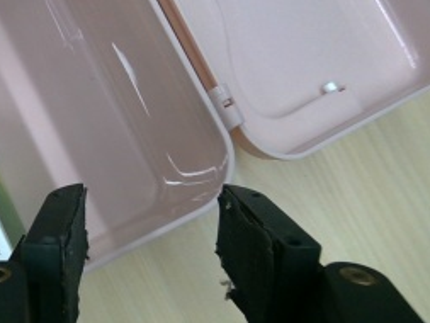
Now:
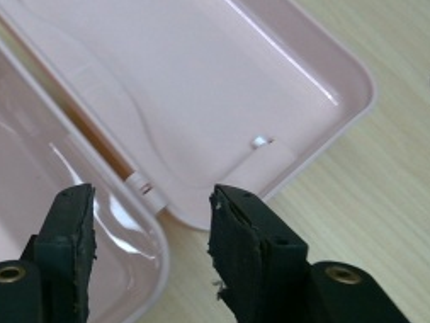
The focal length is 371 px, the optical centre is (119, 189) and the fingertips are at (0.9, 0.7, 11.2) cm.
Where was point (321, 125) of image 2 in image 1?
[394, 85]
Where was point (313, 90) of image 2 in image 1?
[394, 47]
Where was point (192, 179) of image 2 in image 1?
[262, 107]
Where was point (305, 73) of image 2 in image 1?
[392, 28]
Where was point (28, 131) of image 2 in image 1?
[90, 27]
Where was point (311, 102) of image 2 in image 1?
[389, 59]
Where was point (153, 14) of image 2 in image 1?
out of view
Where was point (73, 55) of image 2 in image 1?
out of view
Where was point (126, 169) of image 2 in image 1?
[212, 80]
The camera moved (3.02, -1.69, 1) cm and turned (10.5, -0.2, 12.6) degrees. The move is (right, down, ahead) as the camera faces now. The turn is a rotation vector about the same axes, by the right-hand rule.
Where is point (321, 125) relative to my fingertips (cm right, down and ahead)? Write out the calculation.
Same point in image 1: (394, 85)
Lens distortion: small
With the camera's turn undone = (394, 85) rotated by (-10.5, 0.2, -12.6) degrees = (362, 101)
Disparity in x = 362 - 321 = 41 px
Pixels from centre = 362 - 119 = 243 px
Depth = (focal length × move right - pixels from centre × move ahead) / disparity = (371 × 3.02 - 243 × 1) / 41 = (1120.42 - 243) / 41 = 877.42 / 41 = 21.4 cm
Right of the camera = (x - centre x) × depth / focal length = (321 - 119) × 21.4 / 371 = 11.7 cm
Down from the camera = (y - centre y) × depth / focal length = (125 - 189) × 21.4 / 371 = -3.7 cm
From the fingertips = (right, down, depth) - fingertips = (11.7, -3.7, 21.4) - (0.9, 0.7, 11.2) = (10.8, -4.4, 10.2) cm
If I closed now, would that point be between the fingertips? no
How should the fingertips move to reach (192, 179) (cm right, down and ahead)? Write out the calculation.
Same point in image 1: (262, 107)
Lens distortion: small
With the camera's turn undone = (262, 107) rotated by (-10.5, 0.2, -12.6) degrees = (246, 147)
Disparity in x = 246 - 192 = 54 px
Pixels from centre = 246 - 119 = 127 px
Depth = (focal length × move right - pixels from centre × move ahead) / disparity = (371 × 3.02 - 127 × 1) / 54 = (1120.42 - 127) / 54 = 993.42 / 54 = 18.4 cm
Right of the camera = (x - centre x) × depth / focal length = (192 - 119) × 18.4 / 371 = 3.6 cm
Down from the camera = (y - centre y) × depth / focal length = (179 - 189) × 18.4 / 371 = -0.5 cm
From the fingertips = (right, down, depth) - fingertips = (3.6, -0.5, 18.4) - (0.9, 0.7, 11.2) = (2.7, -1.2, 7.2) cm
If I closed now, would that point be between the fingertips? no
